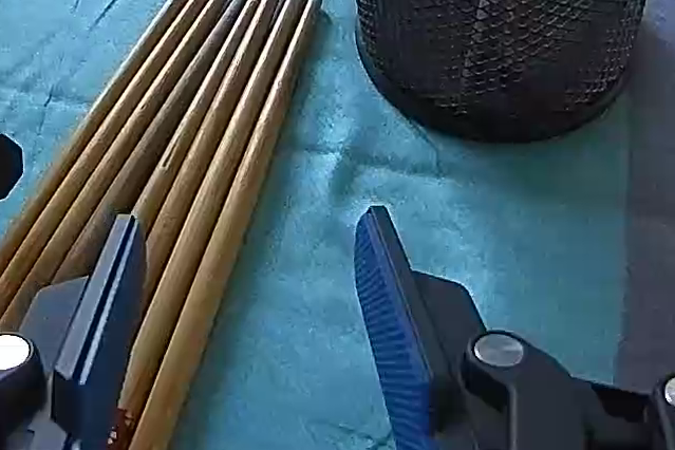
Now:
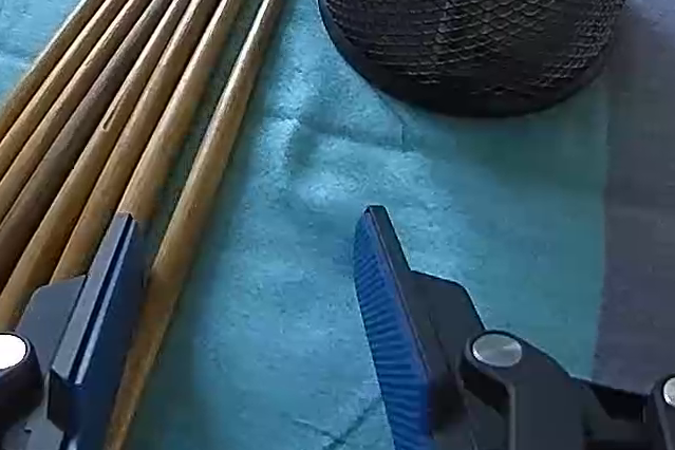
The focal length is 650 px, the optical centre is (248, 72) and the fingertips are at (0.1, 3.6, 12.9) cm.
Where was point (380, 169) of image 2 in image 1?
[416, 194]
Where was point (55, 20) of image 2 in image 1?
[111, 67]
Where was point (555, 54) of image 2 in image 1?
[575, 80]
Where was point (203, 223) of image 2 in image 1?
[240, 247]
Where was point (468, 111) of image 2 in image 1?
[496, 137]
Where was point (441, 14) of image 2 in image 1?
[465, 49]
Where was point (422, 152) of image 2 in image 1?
[453, 177]
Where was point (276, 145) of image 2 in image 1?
[320, 176]
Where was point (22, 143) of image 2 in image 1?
[83, 181]
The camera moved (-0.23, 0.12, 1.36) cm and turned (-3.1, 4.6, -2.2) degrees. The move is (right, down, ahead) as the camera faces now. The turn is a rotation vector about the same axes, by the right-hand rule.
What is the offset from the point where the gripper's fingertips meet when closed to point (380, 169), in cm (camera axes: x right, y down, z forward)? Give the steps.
Match in image 1: (416, 194)
Lens distortion: too large to triangulate
Estimated depth ≈ 13.7 cm
Right of the camera = (x − centre x) × depth / focal length = (380 − 248) × 13.7 / 650 = 2.8 cm
Down from the camera = (y − centre y) × depth / focal length = (169 − 72) × 13.7 / 650 = 2.0 cm
From the fingertips = (right, down, depth) − fingertips = (2.8, 2.0, 13.7) − (0.1, 3.6, 12.9) = (2.7, -1.6, 0.8) cm
Between the fingers? maybe
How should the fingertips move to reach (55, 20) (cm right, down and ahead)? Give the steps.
Match in image 1: (111, 67)
Lens distortion: small
With the camera's turn undone = (111, 67) rotated by (3.1, -4.6, 2.2) degrees = (56, 25)
Parallax in y = 25 − 20 = 5 px, too small to triangulate
Estimated depth ≈ 18.1 cm
Right of the camera ≈ -5.6 cm
Down from the camera ≈ -1.5 cm
From the fingertips = (right, down, depth) − fingertips = (-5.6, -1.5, 18.1) − (0.1, 3.6, 12.9) = (-5.7, -5.1, 5.2) cm
Between the fingers? no
